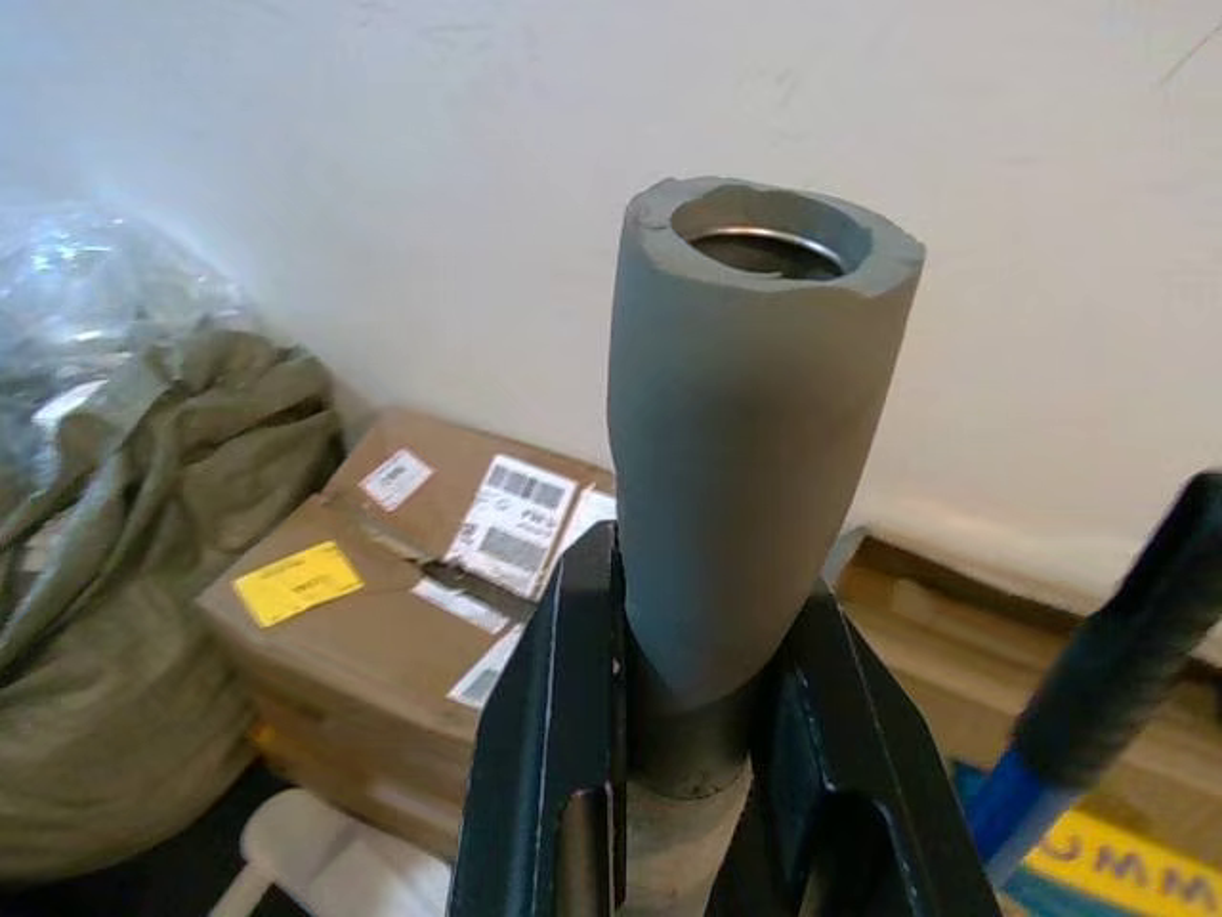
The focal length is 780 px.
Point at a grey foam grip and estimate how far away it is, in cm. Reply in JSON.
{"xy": [749, 373], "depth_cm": 5.6}
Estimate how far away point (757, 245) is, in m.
0.073
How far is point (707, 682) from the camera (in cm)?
7.3
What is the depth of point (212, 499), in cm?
73.7
